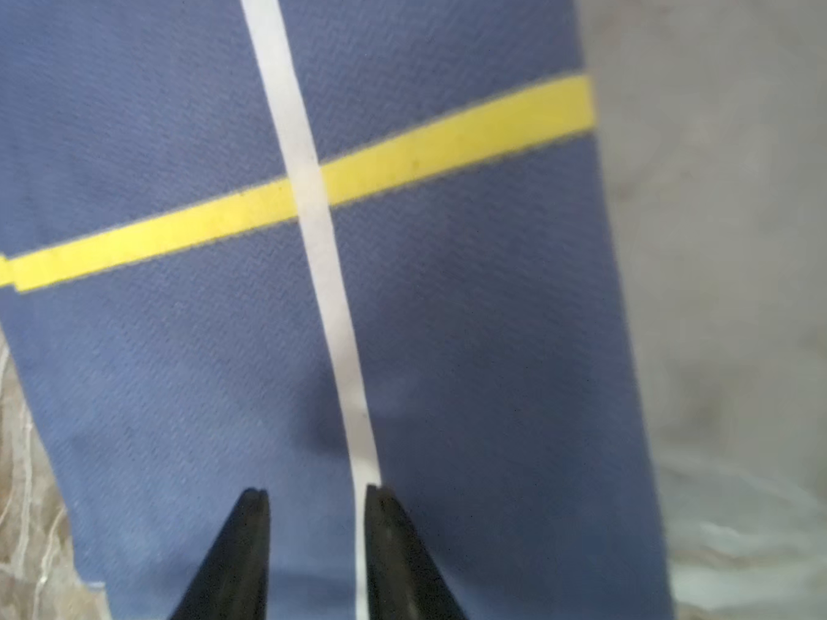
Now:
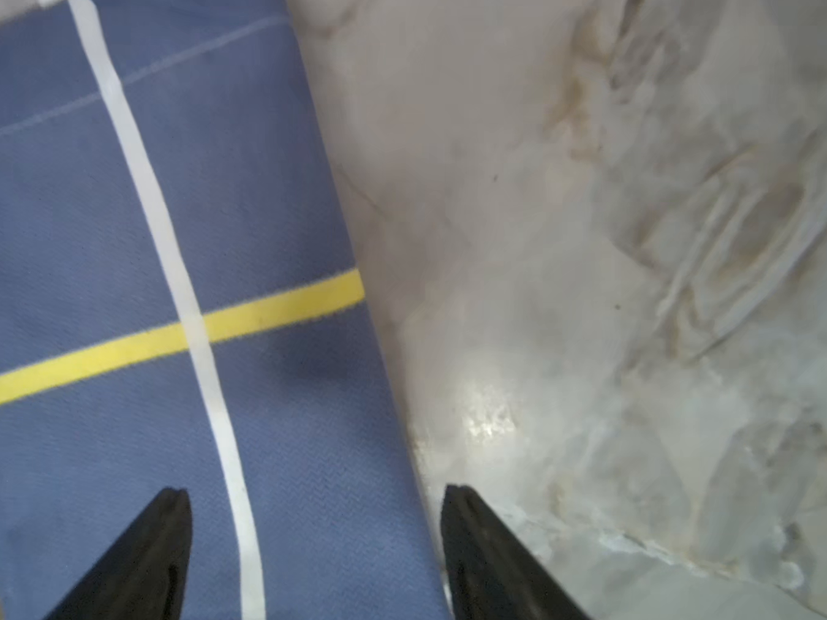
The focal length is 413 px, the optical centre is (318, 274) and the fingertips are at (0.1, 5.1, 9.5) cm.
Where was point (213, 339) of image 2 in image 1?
[335, 200]
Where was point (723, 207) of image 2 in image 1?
out of view
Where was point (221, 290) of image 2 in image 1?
[353, 120]
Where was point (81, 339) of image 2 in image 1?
[155, 202]
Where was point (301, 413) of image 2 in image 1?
[471, 310]
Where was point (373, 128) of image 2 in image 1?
out of view
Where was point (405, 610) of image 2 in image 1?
[611, 616]
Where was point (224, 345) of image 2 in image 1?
[352, 208]
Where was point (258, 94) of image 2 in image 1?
out of view
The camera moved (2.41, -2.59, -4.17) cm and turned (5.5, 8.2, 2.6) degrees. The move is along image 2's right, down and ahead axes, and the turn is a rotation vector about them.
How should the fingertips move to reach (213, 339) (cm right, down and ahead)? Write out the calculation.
Match in image 1: (335, 200)
Lens distortion: small, but non-square pixels can throw off triangulation
Estimated depth ≈ 13.3 cm
Right of the camera ≈ -3.4 cm
Down from the camera ≈ 1.9 cm
Offset = (right, down, depth) − fingertips = (-3.4, 1.9, 13.3) − (0.1, 5.1, 9.5) = (-3.5, -3.2, 3.8) cm
Between the fingers? no
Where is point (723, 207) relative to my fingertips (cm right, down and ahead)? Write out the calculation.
Match in image 1: out of view, so can't triangulate
Estimated depth ≈ 11.5 cm
Right of the camera ≈ 11.3 cm
Down from the camera ≈ -1.7 cm
Offset = (right, down, depth) − fingertips = (11.3, -1.7, 11.5) − (0.1, 5.1, 9.5) = (11.2, -6.8, 2.0) cm
Between the fingers? no
